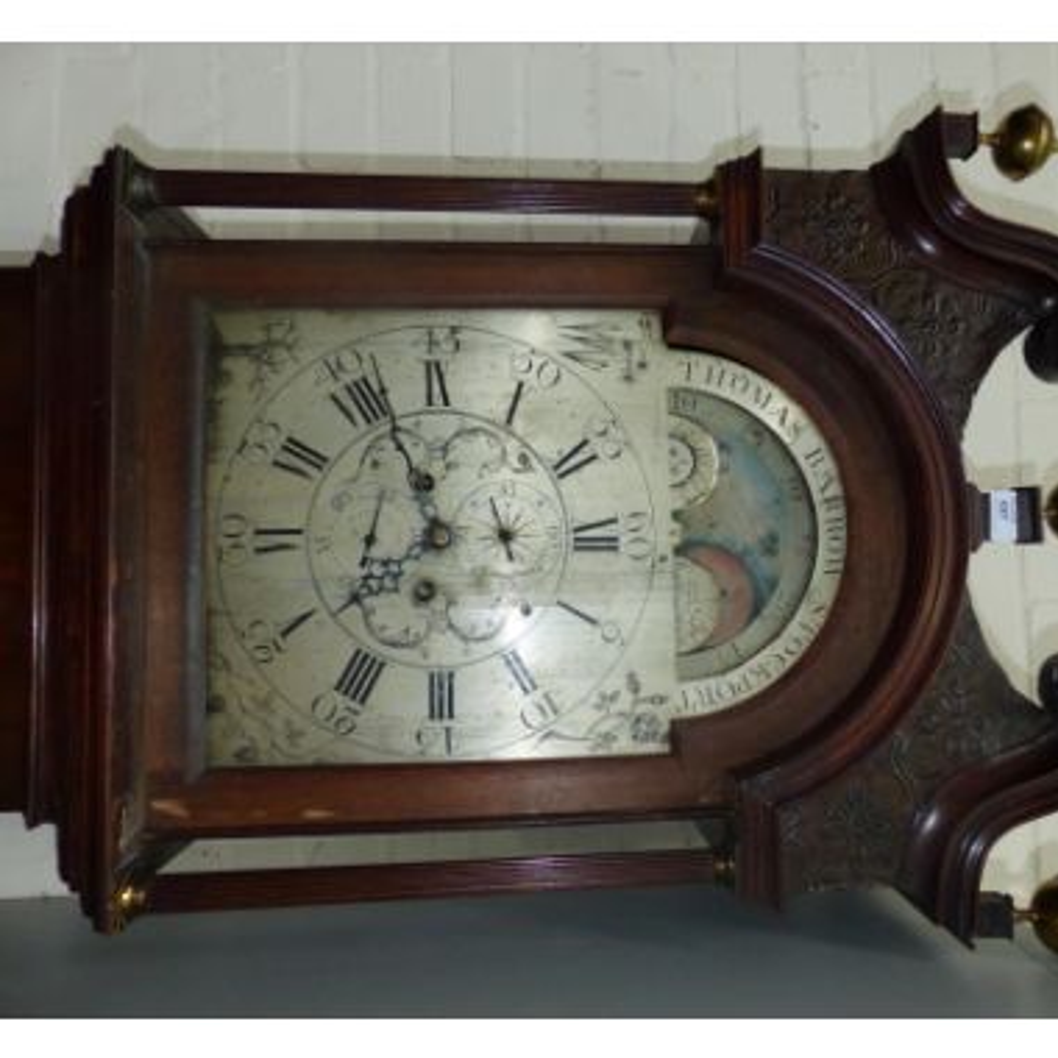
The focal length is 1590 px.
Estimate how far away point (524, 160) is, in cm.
140.5
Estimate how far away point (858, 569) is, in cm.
116.2
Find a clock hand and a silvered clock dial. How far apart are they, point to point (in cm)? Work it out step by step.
Clock hand: at (396, 438), depth ≈ 114.2 cm
Silvered clock dial: at (496, 533), depth ≈ 114.6 cm
Gap in the image plane ≈ 9.9 cm
Depth gap = 114.6 − 114.2 = 0.4 cm
Total distance = √(gap in the image plane² + depth gap²) = √(9.9² + 0.4²) = 9.9 cm
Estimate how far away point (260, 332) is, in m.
1.131
